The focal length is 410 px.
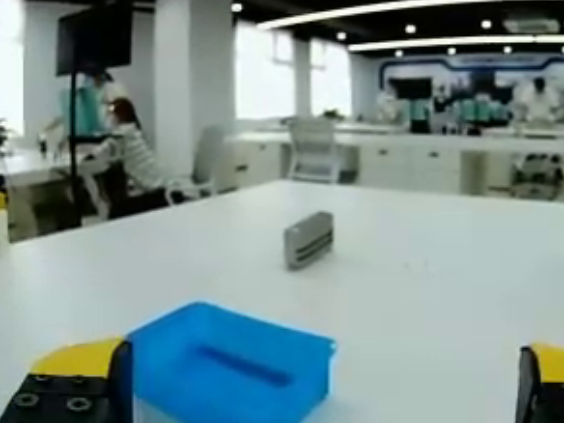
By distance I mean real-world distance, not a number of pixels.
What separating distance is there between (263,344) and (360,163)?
9.015 ft

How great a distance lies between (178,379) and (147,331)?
54 mm

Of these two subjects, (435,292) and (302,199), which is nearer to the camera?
(435,292)

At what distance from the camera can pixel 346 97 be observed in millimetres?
5113

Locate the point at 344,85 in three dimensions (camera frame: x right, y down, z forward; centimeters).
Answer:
(80.9, -162.7, 508.8)

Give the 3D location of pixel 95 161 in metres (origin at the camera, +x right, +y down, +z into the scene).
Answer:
(-1.088, -0.258, 2.191)

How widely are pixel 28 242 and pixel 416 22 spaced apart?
5.09 meters

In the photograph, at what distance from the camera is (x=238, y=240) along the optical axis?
2.616ft

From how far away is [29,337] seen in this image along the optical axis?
0.41m

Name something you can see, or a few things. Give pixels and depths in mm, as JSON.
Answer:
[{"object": "container", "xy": [232, 371], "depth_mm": 375}]

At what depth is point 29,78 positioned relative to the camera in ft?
12.20

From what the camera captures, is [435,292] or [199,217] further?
[199,217]

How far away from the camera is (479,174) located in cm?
303.9

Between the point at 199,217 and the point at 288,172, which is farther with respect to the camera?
the point at 288,172

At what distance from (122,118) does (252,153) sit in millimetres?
1577

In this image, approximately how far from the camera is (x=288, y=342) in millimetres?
359

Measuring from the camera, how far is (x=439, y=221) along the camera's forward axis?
865 mm

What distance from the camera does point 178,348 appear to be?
397mm
